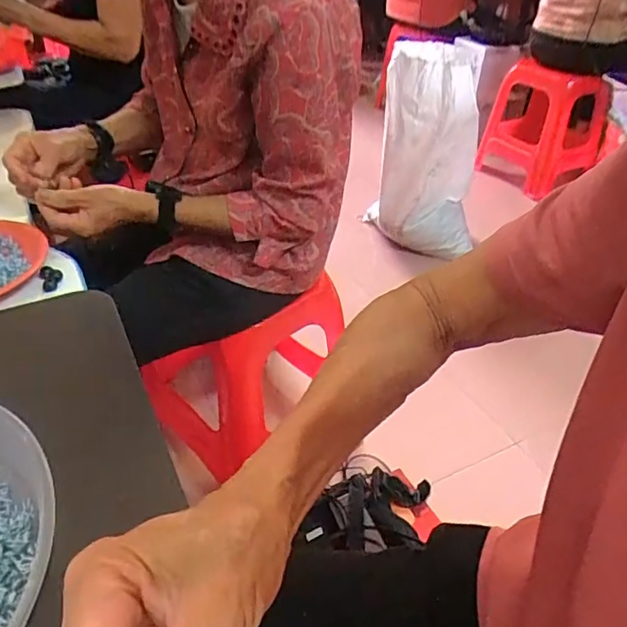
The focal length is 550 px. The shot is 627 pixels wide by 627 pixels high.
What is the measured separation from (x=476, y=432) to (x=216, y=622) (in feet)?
3.898

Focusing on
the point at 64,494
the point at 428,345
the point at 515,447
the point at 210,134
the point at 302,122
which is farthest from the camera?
the point at 515,447

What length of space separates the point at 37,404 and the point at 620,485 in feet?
1.577

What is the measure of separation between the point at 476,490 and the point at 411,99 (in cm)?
105.2

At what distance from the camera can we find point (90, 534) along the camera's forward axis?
560mm

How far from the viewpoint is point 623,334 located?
0.888 ft

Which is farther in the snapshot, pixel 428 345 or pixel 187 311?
pixel 187 311

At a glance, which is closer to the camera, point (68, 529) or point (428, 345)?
point (428, 345)

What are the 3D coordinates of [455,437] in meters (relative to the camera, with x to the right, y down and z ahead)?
(0.333, 0.290, 1.274)

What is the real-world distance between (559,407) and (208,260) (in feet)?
3.098

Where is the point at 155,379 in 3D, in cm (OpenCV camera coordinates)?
(-40.0, 16.7, 138.4)

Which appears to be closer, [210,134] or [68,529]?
[68,529]

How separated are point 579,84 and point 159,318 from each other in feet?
6.392

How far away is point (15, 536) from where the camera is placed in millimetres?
290

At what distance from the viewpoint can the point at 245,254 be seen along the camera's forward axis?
2.673 ft

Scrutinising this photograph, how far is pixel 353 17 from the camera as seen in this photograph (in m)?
0.668

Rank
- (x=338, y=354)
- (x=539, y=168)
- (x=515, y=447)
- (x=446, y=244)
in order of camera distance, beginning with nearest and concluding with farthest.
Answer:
(x=338, y=354), (x=515, y=447), (x=446, y=244), (x=539, y=168)

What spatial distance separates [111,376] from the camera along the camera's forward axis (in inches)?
20.95

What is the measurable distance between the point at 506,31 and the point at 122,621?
281.9cm

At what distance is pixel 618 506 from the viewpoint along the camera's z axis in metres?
0.268

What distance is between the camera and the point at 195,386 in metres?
1.458

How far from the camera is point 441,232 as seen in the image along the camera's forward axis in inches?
73.70

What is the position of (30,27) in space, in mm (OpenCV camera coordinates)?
(-683, -690, 1317)
